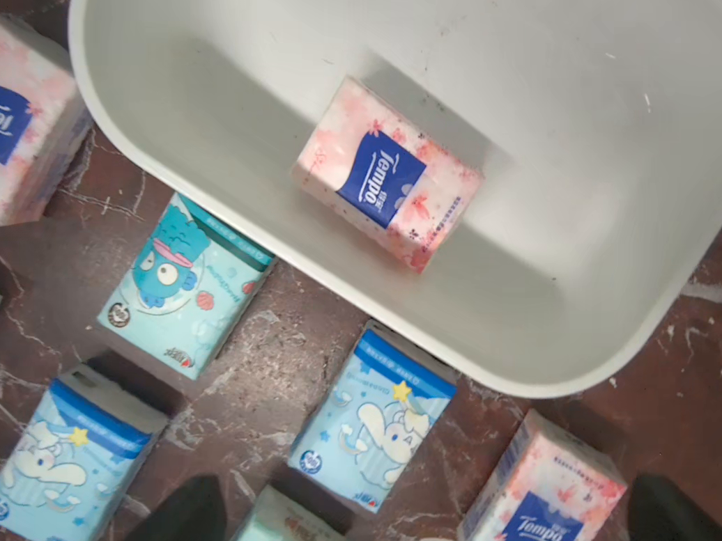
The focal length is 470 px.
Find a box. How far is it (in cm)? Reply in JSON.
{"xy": [187, 288], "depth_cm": 21.6}
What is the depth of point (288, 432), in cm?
25.6
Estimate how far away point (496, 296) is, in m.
0.235
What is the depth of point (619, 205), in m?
0.237
